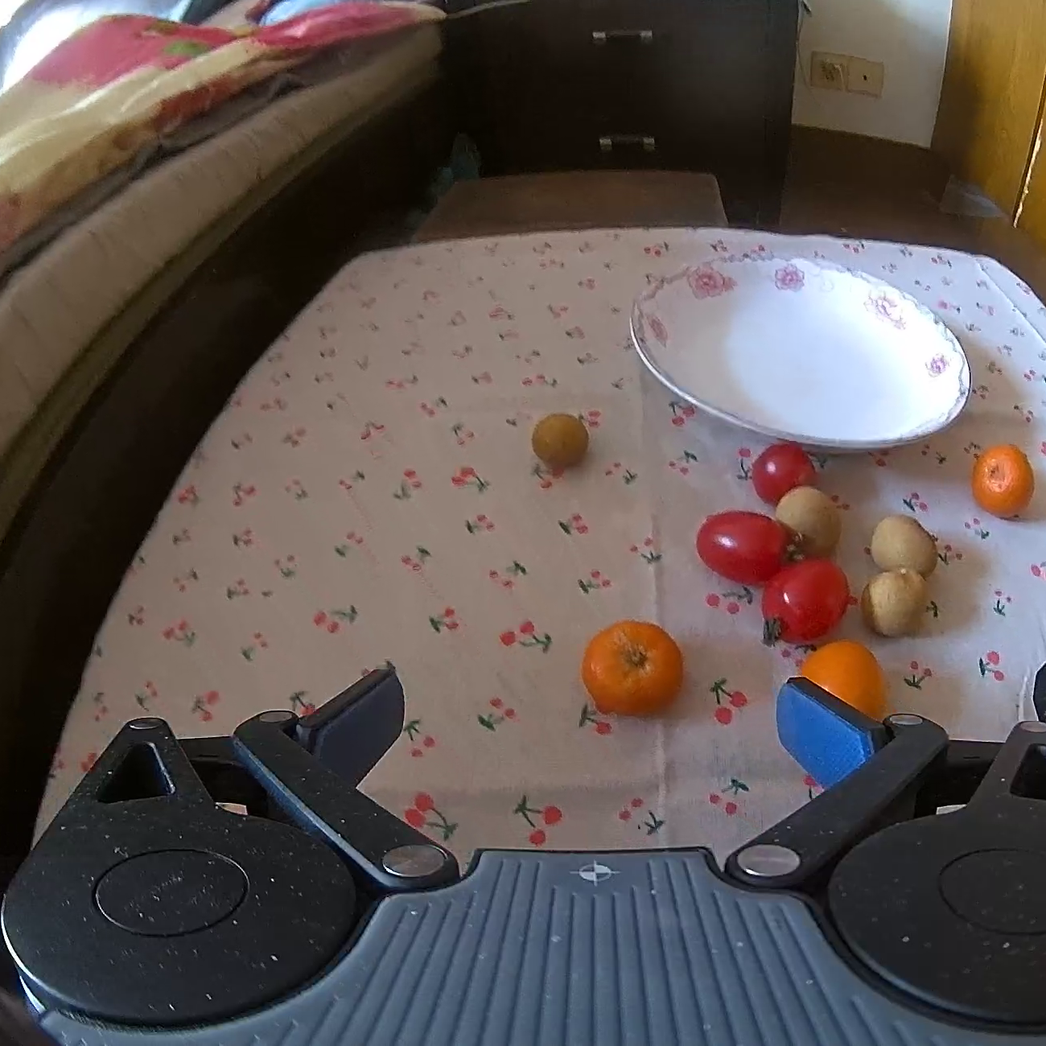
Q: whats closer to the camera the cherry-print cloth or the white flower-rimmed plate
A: The cherry-print cloth.
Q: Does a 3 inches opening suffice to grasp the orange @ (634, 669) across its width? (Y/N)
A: Y.
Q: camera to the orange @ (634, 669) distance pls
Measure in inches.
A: 7.7 inches.
